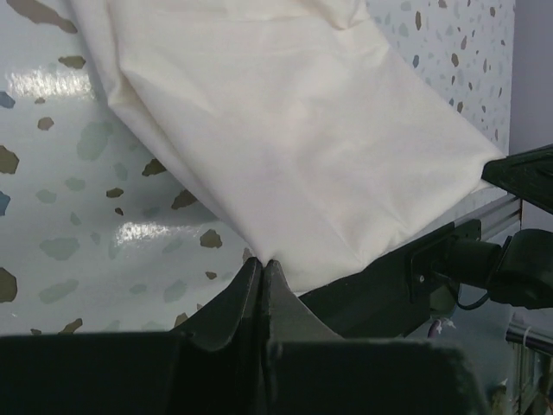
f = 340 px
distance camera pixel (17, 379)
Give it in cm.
3.0

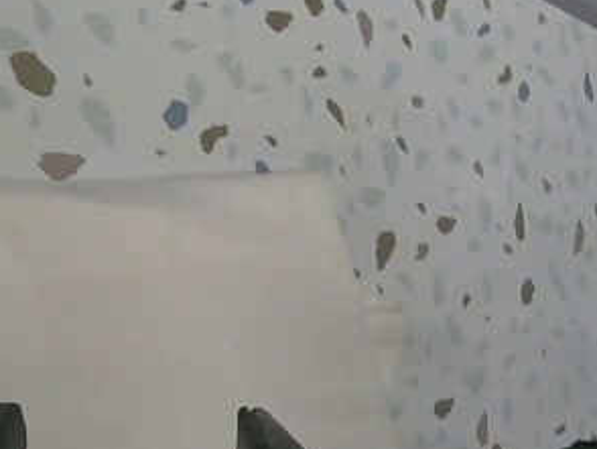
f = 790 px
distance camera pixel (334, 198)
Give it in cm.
42.4

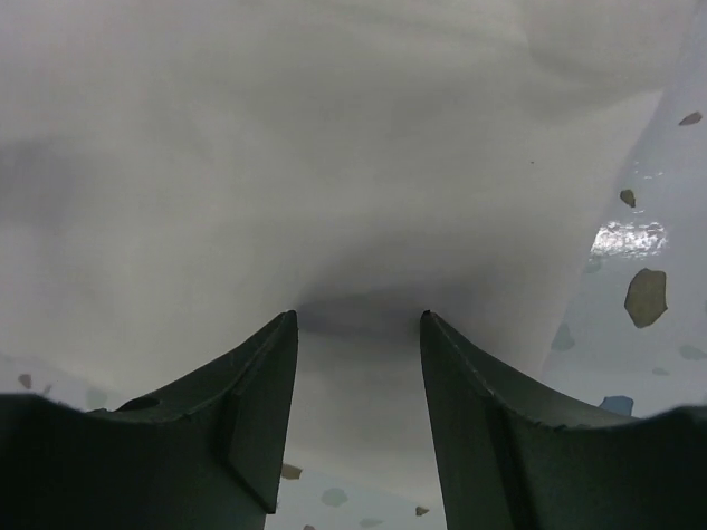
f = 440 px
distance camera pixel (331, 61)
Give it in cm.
13.9

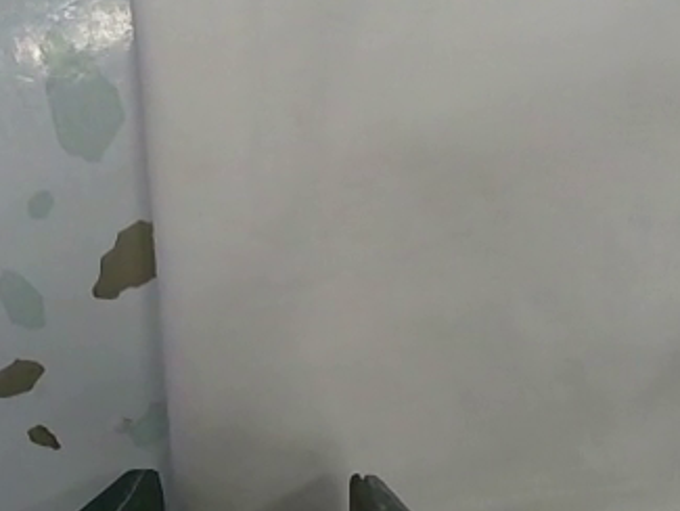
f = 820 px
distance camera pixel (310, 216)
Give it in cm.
15.9

